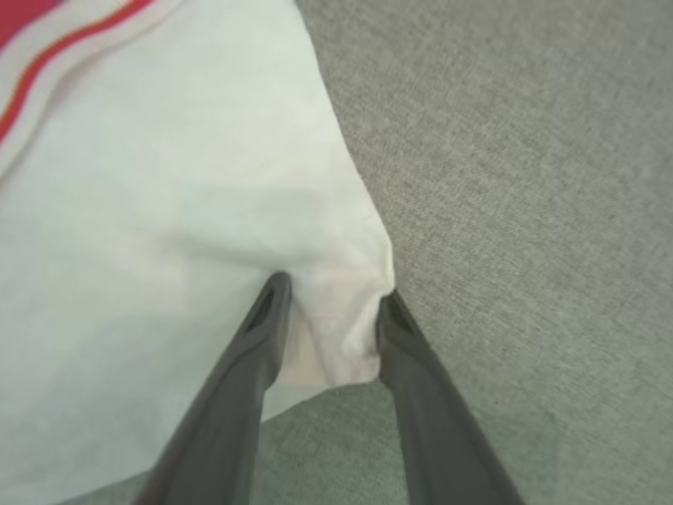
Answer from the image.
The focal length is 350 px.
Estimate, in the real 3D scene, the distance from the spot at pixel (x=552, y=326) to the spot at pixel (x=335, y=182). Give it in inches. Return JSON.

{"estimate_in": 3.1}

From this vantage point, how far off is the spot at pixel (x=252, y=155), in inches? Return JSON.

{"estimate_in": 3.7}

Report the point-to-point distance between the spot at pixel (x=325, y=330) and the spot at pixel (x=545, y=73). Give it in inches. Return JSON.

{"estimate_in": 3.9}

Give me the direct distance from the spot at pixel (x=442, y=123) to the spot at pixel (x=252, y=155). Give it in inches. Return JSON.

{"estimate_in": 2.1}

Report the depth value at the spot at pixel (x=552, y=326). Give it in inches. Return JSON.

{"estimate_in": 4.2}

